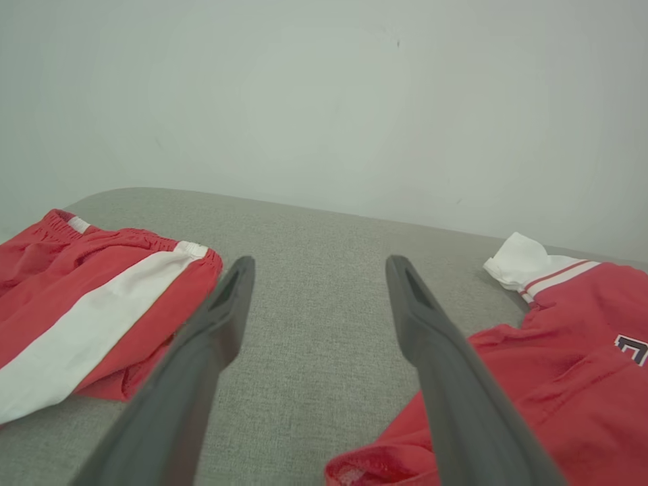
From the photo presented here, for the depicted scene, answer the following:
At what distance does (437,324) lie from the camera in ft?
0.255

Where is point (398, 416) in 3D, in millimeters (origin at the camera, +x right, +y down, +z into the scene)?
(47, 110, 202)

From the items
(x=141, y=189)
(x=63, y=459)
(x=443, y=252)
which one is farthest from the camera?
(x=141, y=189)

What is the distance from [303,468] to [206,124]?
0.588 metres

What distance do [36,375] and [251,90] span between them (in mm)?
537

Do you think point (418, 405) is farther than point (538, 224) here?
No

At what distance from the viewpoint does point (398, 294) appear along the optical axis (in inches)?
3.64

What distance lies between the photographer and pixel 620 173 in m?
0.619

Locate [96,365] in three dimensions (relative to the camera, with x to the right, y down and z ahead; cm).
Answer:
(-12.8, 6.9, 17.3)

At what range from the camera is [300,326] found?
0.839 feet

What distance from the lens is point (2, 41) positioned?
0.544 m

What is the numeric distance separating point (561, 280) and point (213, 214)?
0.395 meters

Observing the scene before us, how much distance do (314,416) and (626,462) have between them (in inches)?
7.29

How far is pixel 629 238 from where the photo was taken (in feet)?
2.214

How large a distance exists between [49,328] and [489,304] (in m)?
0.349

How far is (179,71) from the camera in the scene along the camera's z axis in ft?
1.849

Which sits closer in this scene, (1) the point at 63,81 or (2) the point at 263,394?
(2) the point at 263,394

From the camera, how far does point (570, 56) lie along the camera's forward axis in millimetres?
539

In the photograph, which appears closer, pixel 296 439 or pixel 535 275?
pixel 296 439

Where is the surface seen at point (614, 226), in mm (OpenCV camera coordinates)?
(599, -34, 665)

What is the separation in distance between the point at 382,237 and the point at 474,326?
16.7cm

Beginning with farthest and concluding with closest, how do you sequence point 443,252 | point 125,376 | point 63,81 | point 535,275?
point 63,81, point 443,252, point 535,275, point 125,376

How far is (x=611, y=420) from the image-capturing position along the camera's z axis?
7.50 inches
